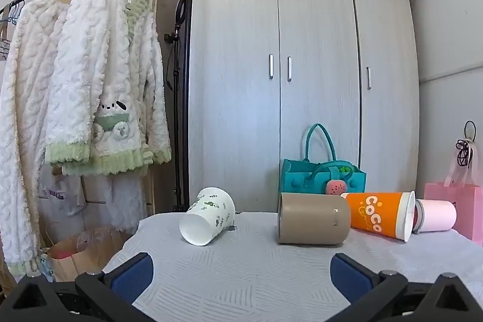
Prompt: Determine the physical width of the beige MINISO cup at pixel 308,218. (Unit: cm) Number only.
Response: 7.3

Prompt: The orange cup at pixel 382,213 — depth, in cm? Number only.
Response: 40.7

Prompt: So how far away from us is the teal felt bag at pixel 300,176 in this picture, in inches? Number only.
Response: 34.1

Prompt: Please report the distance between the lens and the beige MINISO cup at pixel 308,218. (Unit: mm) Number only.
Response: 376

